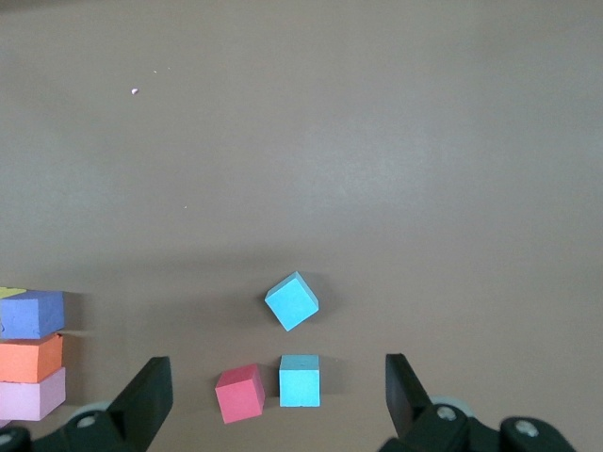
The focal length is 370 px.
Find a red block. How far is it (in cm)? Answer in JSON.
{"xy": [239, 390], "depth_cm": 55.7}
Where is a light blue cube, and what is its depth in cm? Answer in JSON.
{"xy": [292, 300], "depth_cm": 54.8}
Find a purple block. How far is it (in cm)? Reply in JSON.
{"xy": [24, 400], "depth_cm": 56.0}
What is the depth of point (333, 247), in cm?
60.0
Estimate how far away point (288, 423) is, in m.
0.62
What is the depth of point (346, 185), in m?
0.59
